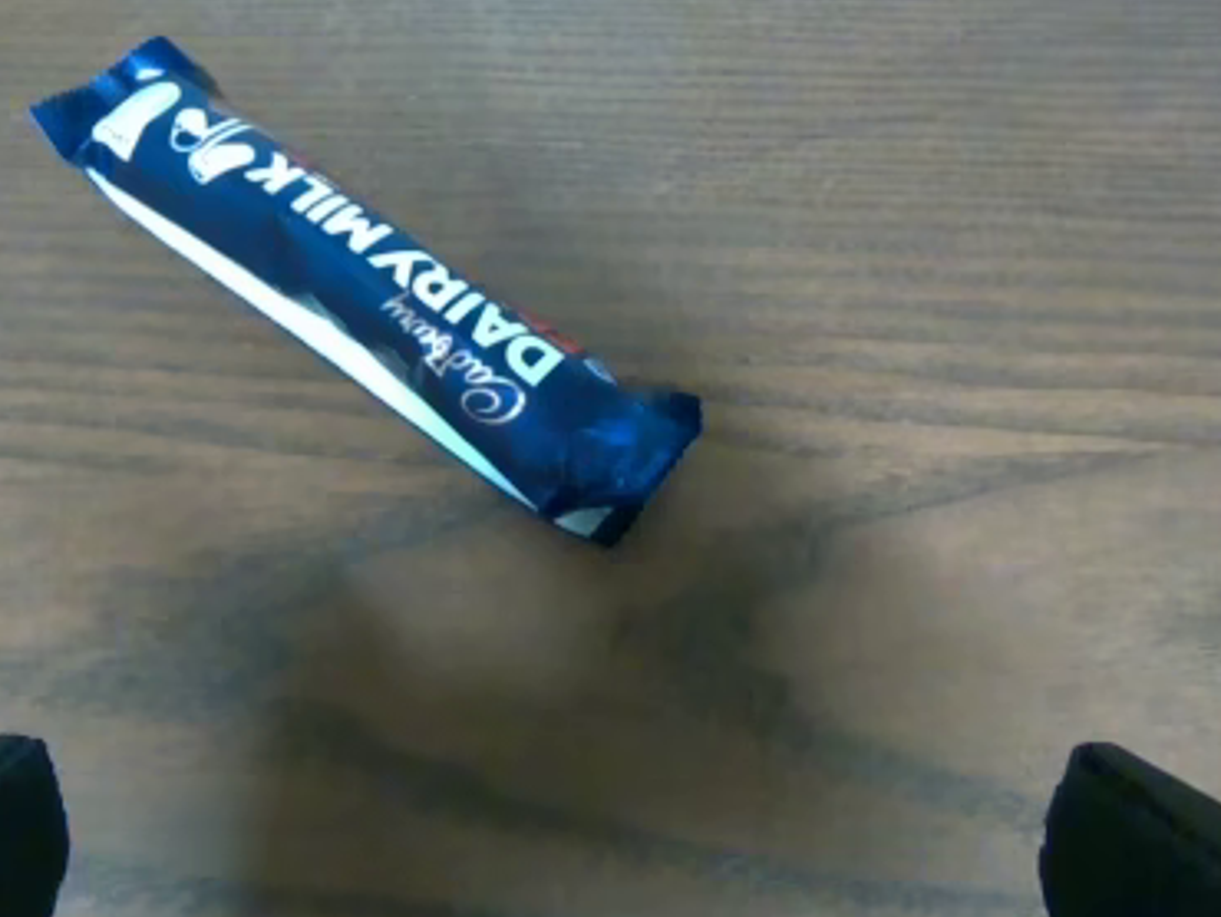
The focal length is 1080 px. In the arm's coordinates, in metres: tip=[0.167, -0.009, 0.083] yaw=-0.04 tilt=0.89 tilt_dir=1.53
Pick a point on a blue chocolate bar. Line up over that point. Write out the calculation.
Blue chocolate bar: pixel (579, 440)
Spot straight below the gripper: (536, 856)
Error right in the picture ≈ 0.006 m
Error up in the picture ≈ 0.068 m
Picture right, in the arm's axes = (cos(yaw), sin(yaw)) = (cos(-0.04), sin(-0.04)) = (0.999, -0.040)
Picture up, in the arm's axes = (-sin(yaw), cos(yaw)) = (0.040, 0.999)
Move = error right × picture right + error up × picture up = 0.006 × (0.999, -0.040) + 0.068 × (0.040, 0.999) = (0.009, 0.068) m
Goal = tip + move = (0.167, -0.009) + (0.009, 0.068) = (0.176, 0.059) m
Length of the move = √(0.009² + 0.068²) = 0.069 m
Lined up before the move (within 0.02 m)? 0.069 ≥ 0.02, so no
